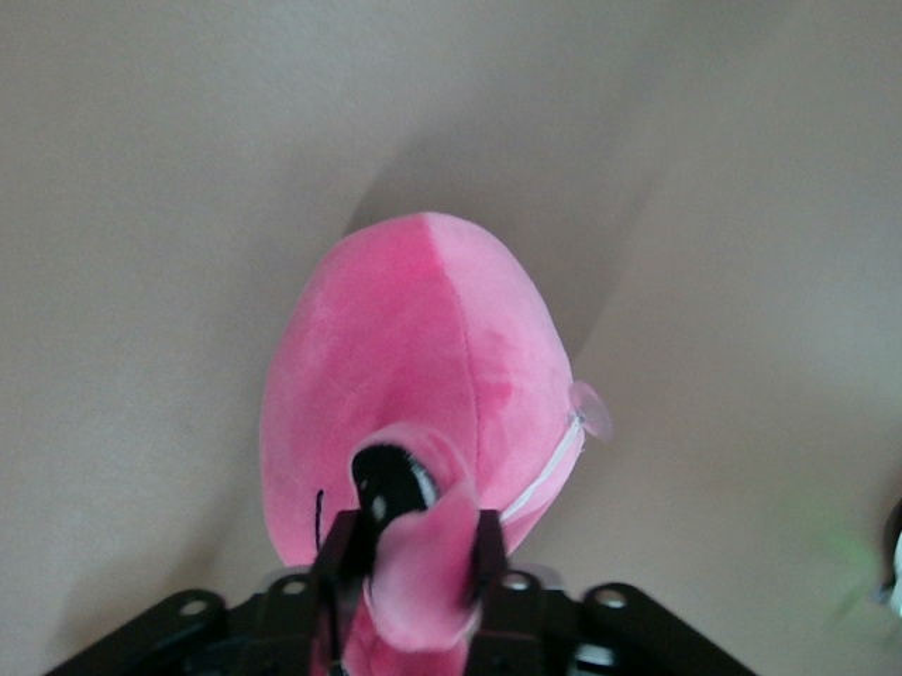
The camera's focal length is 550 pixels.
Q1. Compute the displacement from the fingertips to the toy near (424,404) in the end-effector frame. Use cm.
A1. right 0 cm / up 4 cm / forward 2 cm

